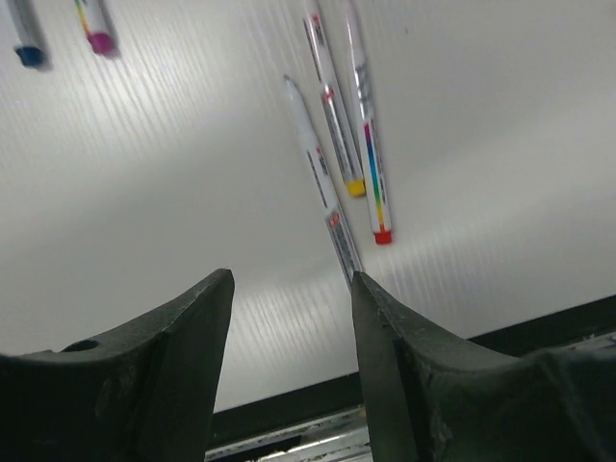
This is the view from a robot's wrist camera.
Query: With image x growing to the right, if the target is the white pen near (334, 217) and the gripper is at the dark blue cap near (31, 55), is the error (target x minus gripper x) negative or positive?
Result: Positive.
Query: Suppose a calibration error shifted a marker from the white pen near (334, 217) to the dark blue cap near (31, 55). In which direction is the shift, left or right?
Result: Left.
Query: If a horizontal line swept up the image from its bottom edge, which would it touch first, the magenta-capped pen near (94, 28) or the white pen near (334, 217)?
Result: The white pen.
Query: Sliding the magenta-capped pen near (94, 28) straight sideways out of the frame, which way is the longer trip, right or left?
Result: Right.
